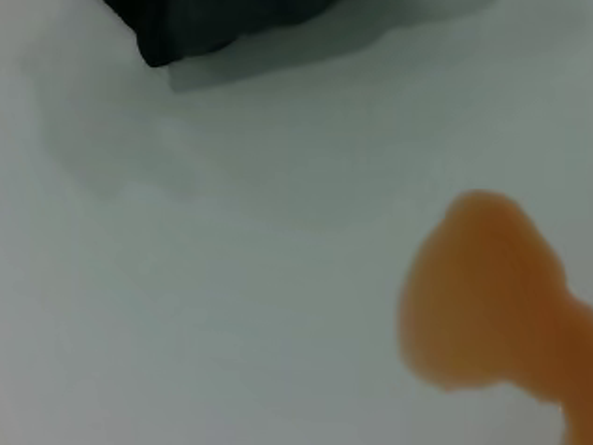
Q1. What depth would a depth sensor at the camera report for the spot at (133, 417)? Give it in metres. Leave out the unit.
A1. 0.249

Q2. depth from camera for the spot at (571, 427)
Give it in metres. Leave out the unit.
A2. 0.241

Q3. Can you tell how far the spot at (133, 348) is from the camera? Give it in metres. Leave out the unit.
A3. 0.255

